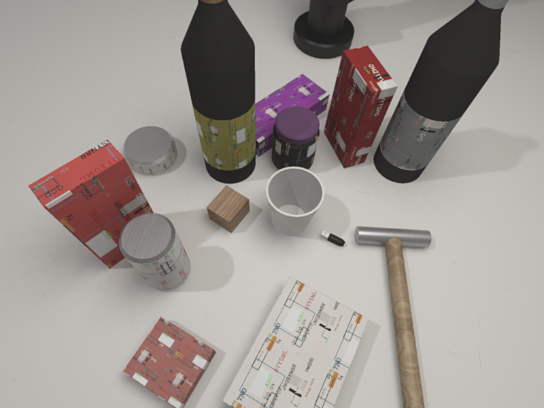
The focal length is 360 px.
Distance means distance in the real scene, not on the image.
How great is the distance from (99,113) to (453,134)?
2.198 ft

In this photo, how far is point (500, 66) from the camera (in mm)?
781

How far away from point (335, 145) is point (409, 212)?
17.0cm

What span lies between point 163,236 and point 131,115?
349mm

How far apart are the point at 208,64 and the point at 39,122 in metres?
0.439

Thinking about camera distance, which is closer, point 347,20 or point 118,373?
point 118,373

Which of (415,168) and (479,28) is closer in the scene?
(479,28)

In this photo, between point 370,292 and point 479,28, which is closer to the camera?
point 479,28

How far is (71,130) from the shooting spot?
2.138 ft

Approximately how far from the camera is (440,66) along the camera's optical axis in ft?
1.397

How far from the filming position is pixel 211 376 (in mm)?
463

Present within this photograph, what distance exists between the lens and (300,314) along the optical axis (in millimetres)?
462

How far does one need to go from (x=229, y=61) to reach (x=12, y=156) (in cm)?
46.3

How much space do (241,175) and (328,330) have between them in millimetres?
278

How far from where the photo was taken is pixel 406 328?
47.6cm

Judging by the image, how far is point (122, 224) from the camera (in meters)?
0.476

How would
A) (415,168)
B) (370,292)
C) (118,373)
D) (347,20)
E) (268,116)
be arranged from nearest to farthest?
(118,373) < (370,292) < (415,168) < (268,116) < (347,20)

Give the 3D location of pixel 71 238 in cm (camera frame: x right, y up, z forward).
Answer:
(-30.7, -5.3, 54.9)

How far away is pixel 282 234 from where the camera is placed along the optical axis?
0.565 m

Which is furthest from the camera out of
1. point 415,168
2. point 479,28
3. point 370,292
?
point 415,168

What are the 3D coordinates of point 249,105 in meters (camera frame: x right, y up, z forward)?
(-0.030, 0.131, 0.476)

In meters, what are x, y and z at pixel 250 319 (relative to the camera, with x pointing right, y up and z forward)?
(-0.030, -0.161, 0.500)

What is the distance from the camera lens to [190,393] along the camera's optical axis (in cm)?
44.0
